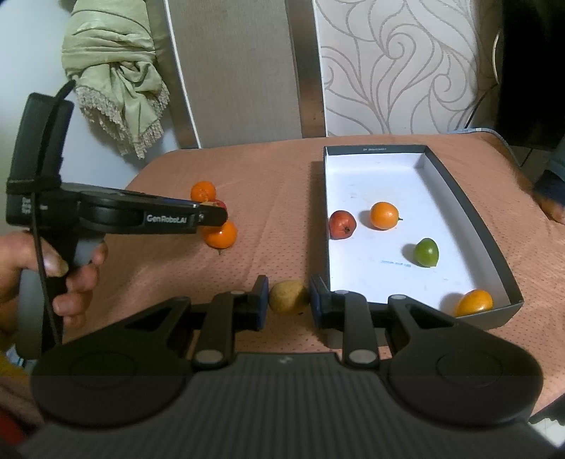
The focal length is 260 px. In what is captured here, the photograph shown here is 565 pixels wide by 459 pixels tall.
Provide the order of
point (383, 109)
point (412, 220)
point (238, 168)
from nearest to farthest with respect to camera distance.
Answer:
point (412, 220) < point (238, 168) < point (383, 109)

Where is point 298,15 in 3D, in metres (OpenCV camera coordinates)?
(0.023, -0.428, 0.430)

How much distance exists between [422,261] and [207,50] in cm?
60.4

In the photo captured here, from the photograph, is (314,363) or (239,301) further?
(239,301)

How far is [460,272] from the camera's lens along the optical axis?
9.00 inches

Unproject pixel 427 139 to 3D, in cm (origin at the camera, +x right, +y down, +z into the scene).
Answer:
(30.3, -17.1, 49.1)

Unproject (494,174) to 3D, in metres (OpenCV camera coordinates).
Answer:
(0.378, -0.080, 0.363)

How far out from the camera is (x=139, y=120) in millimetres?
528

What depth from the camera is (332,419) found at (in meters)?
0.037

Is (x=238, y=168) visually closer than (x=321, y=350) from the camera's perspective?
No

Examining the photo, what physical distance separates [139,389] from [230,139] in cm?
66.3

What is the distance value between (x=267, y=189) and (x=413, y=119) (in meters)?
0.467

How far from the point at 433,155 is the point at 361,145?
0.383ft

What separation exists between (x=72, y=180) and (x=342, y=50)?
28.74 inches

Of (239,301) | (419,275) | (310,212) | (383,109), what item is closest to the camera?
(239,301)

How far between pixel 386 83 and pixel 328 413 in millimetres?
677

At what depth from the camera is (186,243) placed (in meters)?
0.322

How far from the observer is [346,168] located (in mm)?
409

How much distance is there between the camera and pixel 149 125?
0.555 meters

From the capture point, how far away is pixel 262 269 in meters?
0.274

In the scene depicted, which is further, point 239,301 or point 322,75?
point 322,75

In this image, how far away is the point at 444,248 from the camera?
25.8cm

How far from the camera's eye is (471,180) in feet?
1.174
